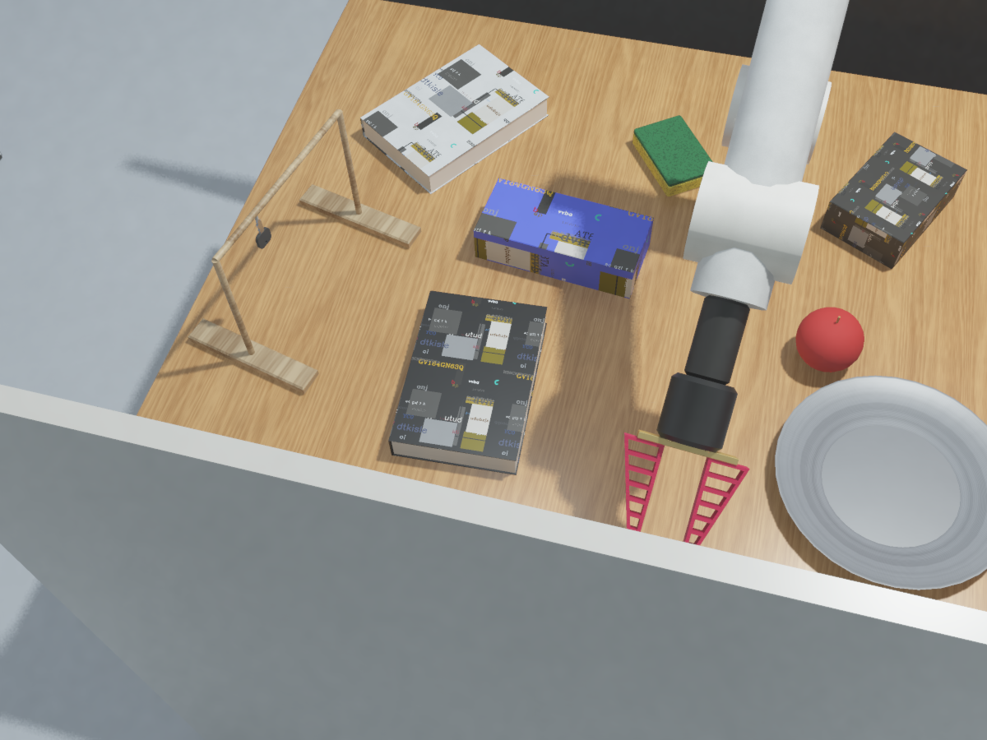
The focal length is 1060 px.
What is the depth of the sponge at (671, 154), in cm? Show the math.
Real size: about 7.4 cm
Opposite edges: (649, 169), (696, 138)
Apparent size = sqrt((696 - 649)^2 + (169 - 138)^2) = 56 px
Distance = focal length * real size / apparent size = 1060 * 7.4 / 56 = 140.1 cm
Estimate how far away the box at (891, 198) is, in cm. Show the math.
Real size: about 15.9 cm
Opposite edges: (851, 246), (932, 151)
Apparent size = sqrt((932 - 851)^2 + (246 - 151)^2) = 125 px
Distance = focal length * real size / apparent size = 1060 * 15.9 / 125 = 134.8 cm
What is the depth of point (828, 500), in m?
1.11
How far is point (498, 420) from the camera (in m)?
1.13
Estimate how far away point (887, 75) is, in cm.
155.7
